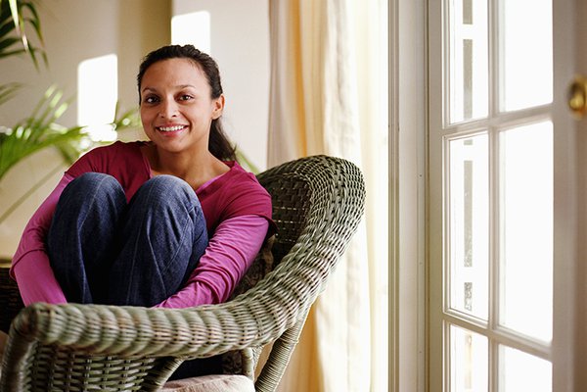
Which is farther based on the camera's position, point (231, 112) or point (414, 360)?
point (231, 112)

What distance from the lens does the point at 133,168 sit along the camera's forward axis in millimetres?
1793

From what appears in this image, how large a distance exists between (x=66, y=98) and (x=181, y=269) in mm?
1961

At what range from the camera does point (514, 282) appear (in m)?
1.57

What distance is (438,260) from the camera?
195 cm

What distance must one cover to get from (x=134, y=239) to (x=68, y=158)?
5.05 feet

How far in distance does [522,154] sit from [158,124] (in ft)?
2.87

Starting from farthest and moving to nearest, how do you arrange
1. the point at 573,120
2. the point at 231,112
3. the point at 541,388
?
the point at 231,112, the point at 541,388, the point at 573,120

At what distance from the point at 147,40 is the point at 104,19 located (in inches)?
8.2

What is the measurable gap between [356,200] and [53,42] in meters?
2.05

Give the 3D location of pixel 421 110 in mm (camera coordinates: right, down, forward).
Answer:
(378, -254, 2055)

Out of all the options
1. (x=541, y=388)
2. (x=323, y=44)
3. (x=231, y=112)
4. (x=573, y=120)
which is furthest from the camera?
(x=231, y=112)

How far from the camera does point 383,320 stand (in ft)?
7.16

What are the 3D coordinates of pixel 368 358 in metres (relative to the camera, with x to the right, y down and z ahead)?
(0.23, 0.49, 2.12)

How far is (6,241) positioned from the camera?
3.02 m

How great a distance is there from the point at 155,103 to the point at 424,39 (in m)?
0.83

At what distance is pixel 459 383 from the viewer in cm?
188

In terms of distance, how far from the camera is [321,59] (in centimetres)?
216

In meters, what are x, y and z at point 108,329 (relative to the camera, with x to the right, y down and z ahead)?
(-0.26, 0.19, 0.99)

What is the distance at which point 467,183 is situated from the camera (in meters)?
1.82

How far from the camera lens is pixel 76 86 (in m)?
3.07

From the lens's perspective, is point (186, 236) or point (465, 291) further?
point (465, 291)

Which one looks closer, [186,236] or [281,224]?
[186,236]
